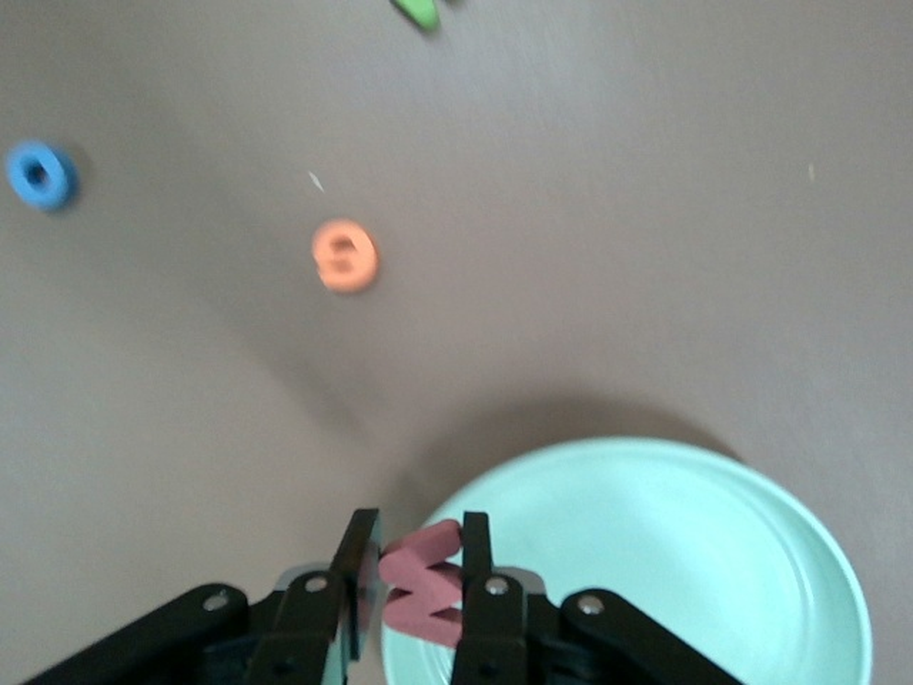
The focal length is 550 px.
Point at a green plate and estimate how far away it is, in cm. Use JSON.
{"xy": [658, 521], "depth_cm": 23.6}
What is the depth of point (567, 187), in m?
0.219
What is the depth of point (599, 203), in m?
0.219
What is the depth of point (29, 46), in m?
0.226
